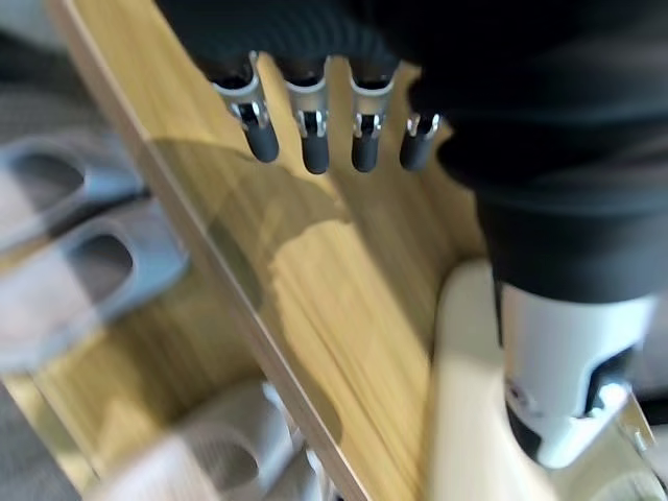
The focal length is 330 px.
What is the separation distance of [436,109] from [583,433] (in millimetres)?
105

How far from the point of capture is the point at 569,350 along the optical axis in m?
0.080

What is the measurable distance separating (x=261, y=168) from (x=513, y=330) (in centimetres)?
15.2

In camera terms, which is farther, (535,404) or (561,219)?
(535,404)

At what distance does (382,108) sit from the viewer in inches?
5.04

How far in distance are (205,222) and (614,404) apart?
0.545 ft

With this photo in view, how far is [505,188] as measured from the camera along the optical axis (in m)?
0.061

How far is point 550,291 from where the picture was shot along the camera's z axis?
0.074 m

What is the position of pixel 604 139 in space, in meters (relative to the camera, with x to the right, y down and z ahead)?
(0.040, -0.020, 0.049)

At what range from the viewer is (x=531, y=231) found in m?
0.067

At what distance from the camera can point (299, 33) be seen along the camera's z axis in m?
0.064

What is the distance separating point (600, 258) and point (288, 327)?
13.6cm

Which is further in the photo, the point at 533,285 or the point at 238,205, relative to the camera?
the point at 238,205

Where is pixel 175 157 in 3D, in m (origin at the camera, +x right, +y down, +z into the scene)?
(-0.078, -0.053, 0.155)

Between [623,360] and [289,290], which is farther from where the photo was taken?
[289,290]

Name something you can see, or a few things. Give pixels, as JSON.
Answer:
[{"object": "cream slipper", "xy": [471, 376]}]

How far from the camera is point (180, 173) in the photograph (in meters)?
0.154

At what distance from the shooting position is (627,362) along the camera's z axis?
0.080 m
